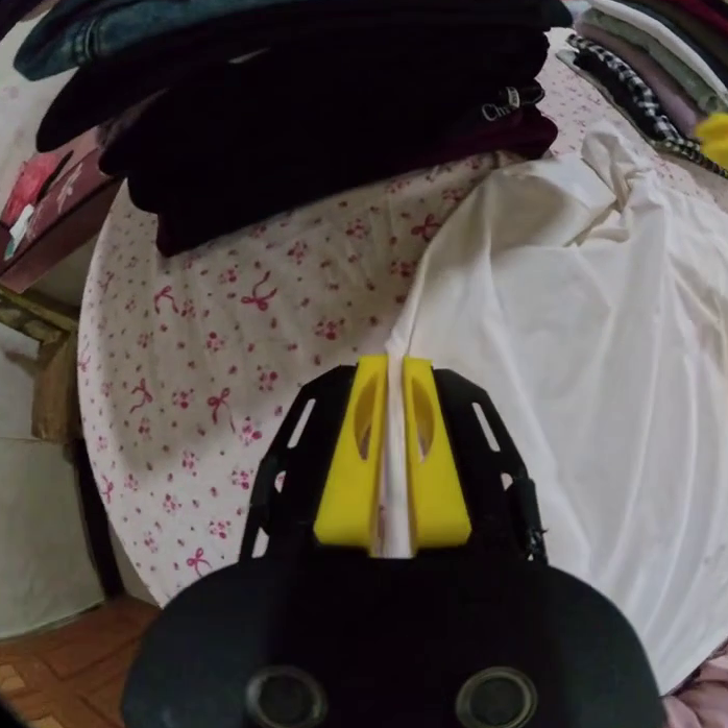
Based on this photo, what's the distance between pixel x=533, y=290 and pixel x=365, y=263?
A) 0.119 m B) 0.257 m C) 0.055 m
A)
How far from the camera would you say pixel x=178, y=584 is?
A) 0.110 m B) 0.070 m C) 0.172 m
C)
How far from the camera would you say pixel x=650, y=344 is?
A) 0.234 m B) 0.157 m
B)
